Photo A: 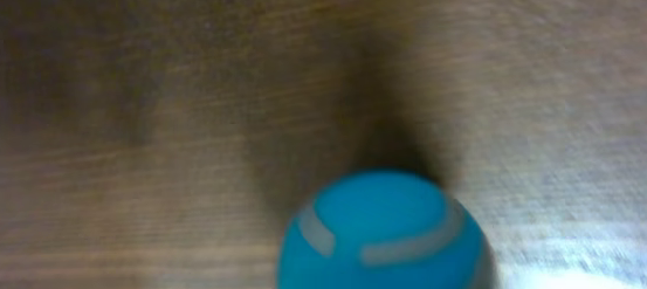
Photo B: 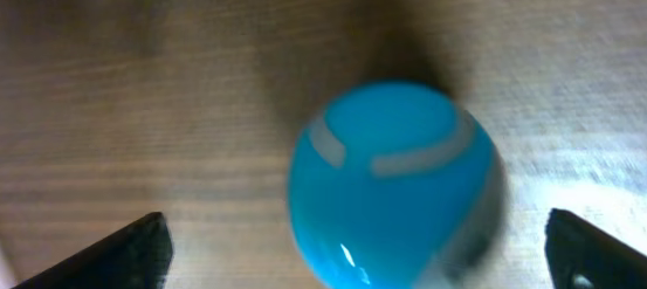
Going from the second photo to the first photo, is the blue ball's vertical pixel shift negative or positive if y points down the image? positive
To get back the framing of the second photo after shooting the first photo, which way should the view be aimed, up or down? down
